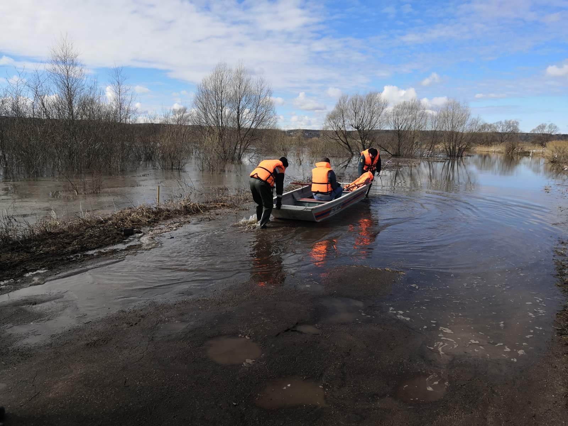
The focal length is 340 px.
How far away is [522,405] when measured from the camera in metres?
3.10

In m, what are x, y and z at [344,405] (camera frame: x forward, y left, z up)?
(3.03, -0.54, -1.74)

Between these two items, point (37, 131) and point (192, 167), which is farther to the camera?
point (192, 167)

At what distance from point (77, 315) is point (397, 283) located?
482 cm

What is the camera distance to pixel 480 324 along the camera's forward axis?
177 inches

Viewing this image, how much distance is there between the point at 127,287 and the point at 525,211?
12655 millimetres

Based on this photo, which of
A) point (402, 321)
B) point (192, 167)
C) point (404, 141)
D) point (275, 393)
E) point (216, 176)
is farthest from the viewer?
point (404, 141)

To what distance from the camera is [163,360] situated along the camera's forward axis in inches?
140

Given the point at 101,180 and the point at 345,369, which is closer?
the point at 345,369

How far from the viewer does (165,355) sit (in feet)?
12.0

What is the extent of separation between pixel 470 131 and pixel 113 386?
46648mm

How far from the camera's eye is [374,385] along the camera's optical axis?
3289mm

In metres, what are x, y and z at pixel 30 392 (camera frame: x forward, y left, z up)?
(3.02, 2.28, -1.62)

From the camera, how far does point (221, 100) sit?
26062mm

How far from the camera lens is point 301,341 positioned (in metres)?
3.97

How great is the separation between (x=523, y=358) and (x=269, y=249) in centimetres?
477

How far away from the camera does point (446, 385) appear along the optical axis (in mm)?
3330

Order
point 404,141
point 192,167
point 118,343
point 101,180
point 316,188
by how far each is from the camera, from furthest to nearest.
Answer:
point 404,141 → point 192,167 → point 101,180 → point 316,188 → point 118,343

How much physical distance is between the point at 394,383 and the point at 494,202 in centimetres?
1238

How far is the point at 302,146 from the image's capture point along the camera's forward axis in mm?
41125

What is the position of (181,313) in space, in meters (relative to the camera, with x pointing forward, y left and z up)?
(4.54, 1.39, -1.36)

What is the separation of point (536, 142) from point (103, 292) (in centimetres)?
7943

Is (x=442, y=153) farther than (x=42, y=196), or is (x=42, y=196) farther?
(x=442, y=153)
